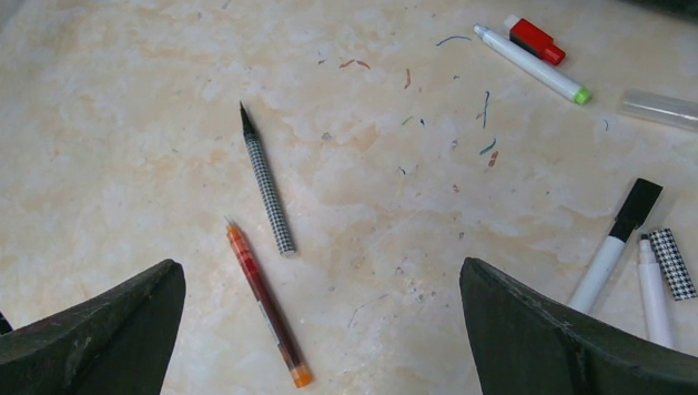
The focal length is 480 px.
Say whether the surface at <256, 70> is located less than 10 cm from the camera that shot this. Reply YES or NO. NO
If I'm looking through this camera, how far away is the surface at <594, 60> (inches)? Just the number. 11.1
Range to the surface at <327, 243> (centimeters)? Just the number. 30.4
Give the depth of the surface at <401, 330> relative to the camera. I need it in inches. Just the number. 10.9
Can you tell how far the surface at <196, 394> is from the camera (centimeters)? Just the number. 30.5
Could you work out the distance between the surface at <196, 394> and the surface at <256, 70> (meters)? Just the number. 0.231
